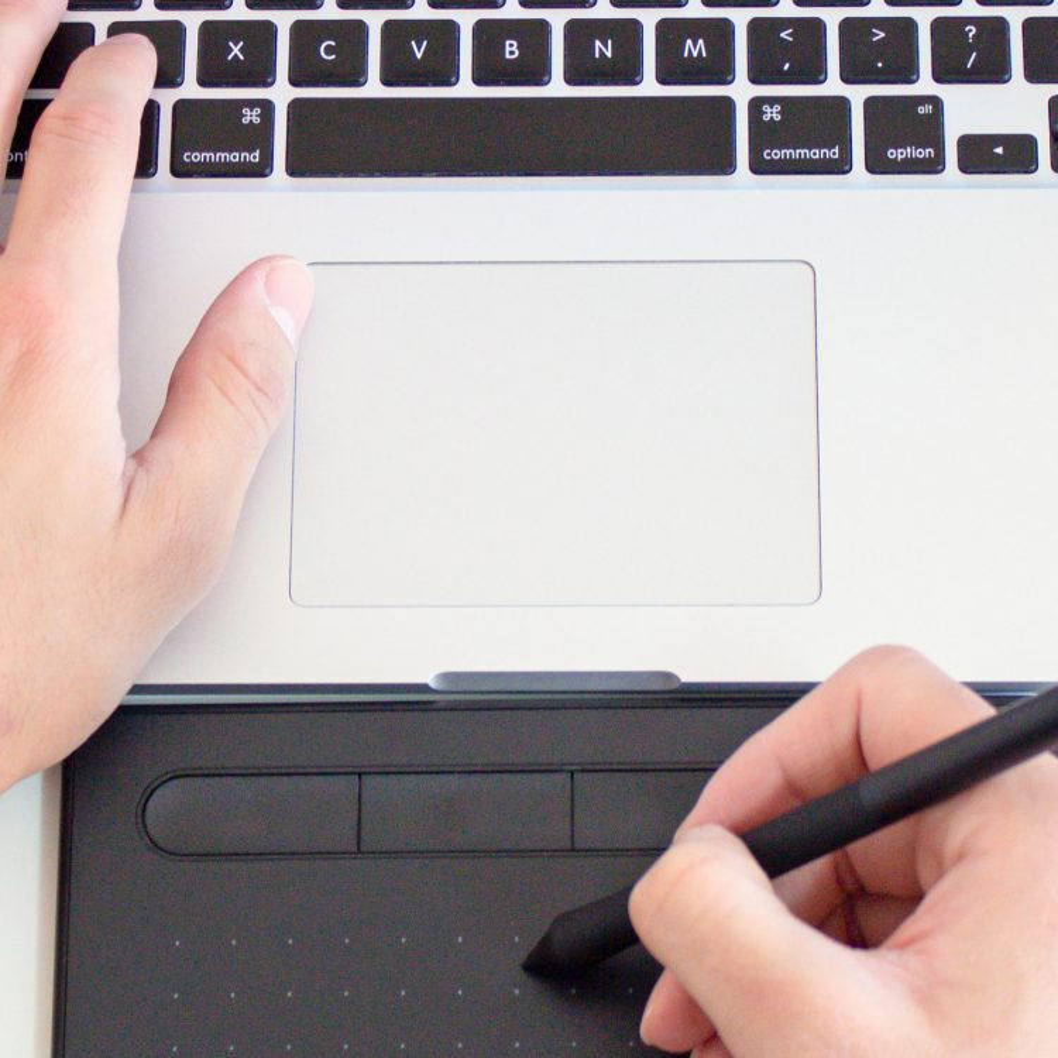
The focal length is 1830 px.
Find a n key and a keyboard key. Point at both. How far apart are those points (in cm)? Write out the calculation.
N key: at (604, 51), depth: about 38.3 cm
Keyboard key: at (511, 134), depth: about 38.3 cm
Offset across the image: about 2.6 cm
Depth offset = 38.3 - 38.3 = 0.0 cm
Straight-line distance = sqrt(offset across the image^2 + depth offset^2) = sqrt(2.6^2 + 0.0^2) = 2.6 cm
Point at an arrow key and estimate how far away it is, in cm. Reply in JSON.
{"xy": [998, 154], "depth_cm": 38.2}
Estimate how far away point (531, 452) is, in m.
0.375
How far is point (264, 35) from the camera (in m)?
0.383
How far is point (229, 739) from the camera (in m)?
0.371
